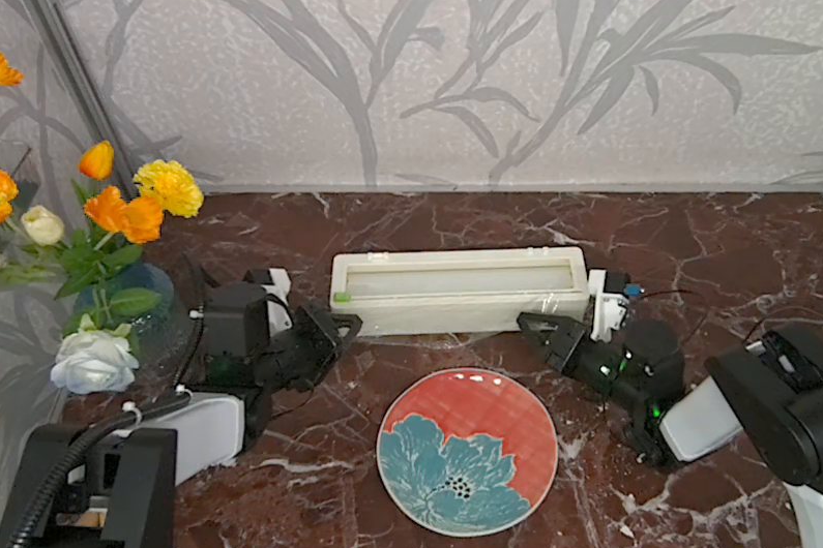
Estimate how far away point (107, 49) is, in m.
1.064
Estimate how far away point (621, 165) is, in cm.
124.2
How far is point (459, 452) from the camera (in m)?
0.933
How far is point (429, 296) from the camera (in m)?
1.014
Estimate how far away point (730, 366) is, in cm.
63.9
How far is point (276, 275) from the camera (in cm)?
89.5
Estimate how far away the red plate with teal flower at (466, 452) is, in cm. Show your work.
Real size ~ 20.8 cm
Endpoints: (427, 377), (506, 527)
Size in the image = sqrt((506 - 427)**2 + (527 - 377)**2) = 170 px
Focal length ~ 760 px
Distance = focal length * real size / size in the image = 760 * 20.8 / 170 = 93.0 cm
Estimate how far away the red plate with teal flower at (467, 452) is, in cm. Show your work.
Real size ~ 21.7 cm
Endpoints: (388, 493), (546, 411)
Size in the image = sqrt((546 - 388)**2 + (493 - 411)**2) = 178 px
Distance = focal length * real size / size in the image = 760 * 21.7 / 178 = 92.7 cm
